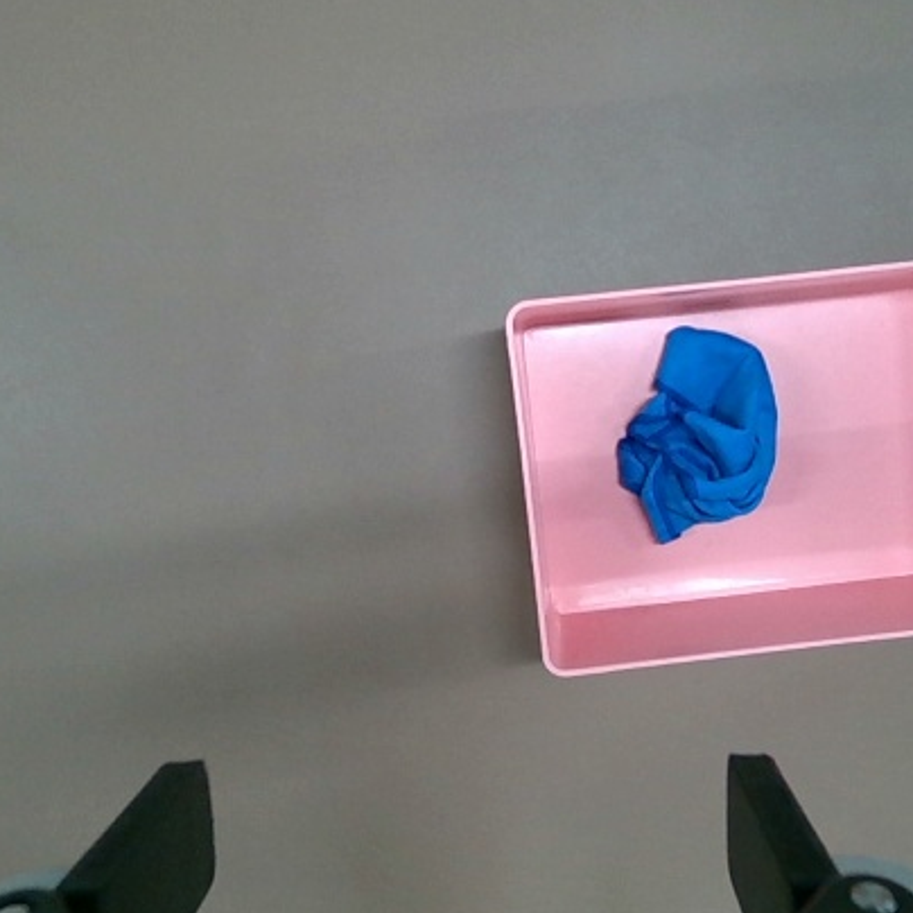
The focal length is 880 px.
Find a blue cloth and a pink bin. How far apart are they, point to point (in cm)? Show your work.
Blue cloth: at (699, 450), depth ~ 59.6 cm
Pink bin: at (891, 520), depth ~ 65.1 cm
Difference across the image ~ 16.3 cm
Depth difference = 65.1 - 59.6 = 5.5 cm
Distance = sqrt(difference across the image**2 + depth difference**2) = sqrt(16.3**2 + 5.5**2) = 17.2 cm
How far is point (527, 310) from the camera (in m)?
0.548
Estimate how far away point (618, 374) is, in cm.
63.4
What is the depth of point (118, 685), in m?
0.659
